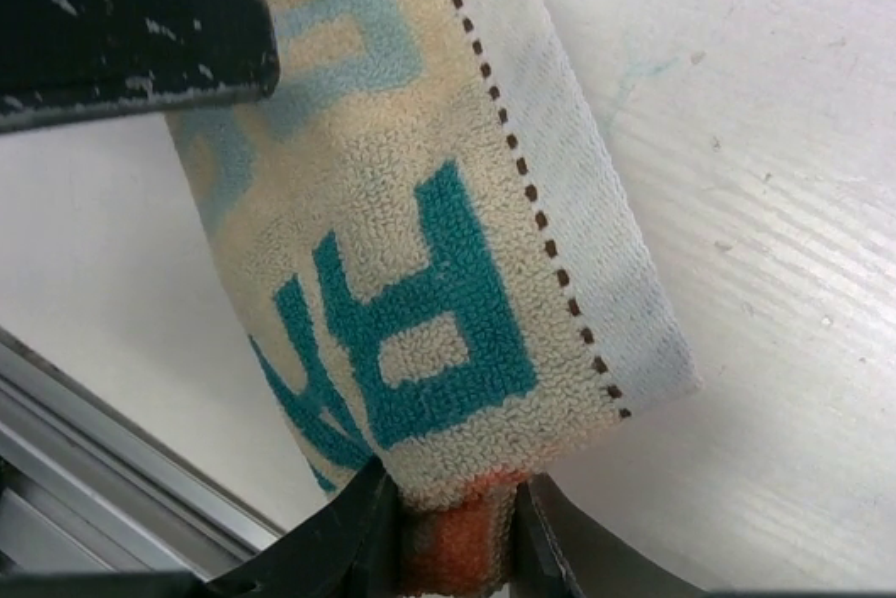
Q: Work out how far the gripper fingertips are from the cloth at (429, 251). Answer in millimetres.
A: 56 mm
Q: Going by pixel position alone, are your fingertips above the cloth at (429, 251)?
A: no
